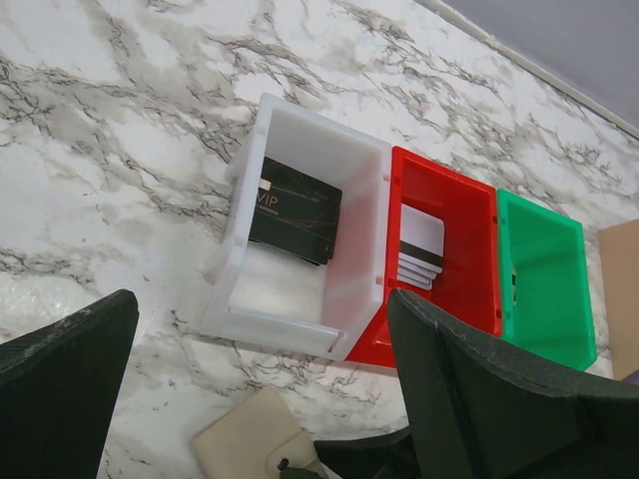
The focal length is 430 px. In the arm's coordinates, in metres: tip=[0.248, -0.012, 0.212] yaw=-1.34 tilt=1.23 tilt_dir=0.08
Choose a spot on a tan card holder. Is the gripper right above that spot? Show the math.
Tan card holder: at (255, 438)
Spot straight below the gripper: (166, 350)
Error right in the picture ≈ 0.070 m
Error up in the picture ≈ -0.064 m
Picture right, in the arm's axes = (cos(yaw), sin(yaw)) = (cos(-1.34), sin(-1.34)) = (0.229, -0.973)
Picture up, in the arm's axes = (-sin(yaw), cos(yaw)) = (0.973, 0.229)
Move = error right × picture right + error up × picture up = 0.070 × (0.229, -0.973) + (-0.064) × (0.973, 0.229) = (-0.046, -0.083) m
New position = tip + move = (0.248, -0.012) + (-0.046, -0.083) = (0.202, -0.095) m
Length of the move = √((-0.046)² + (-0.083)²) = 0.095 m
Lined up (within 0.02 m)? 0.095 ≥ 0.02, so no
